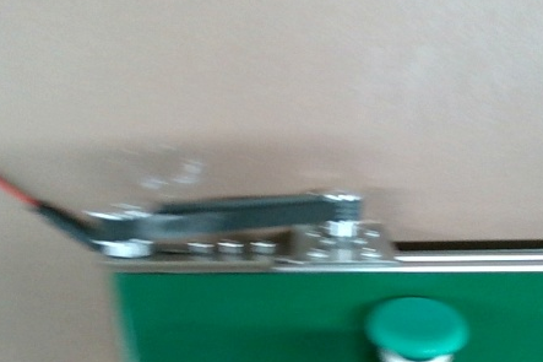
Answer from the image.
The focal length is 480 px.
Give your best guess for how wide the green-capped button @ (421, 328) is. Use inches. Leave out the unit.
1.1
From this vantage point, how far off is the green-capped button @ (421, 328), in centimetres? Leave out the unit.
20.9
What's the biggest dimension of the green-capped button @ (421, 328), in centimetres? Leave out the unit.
4.6
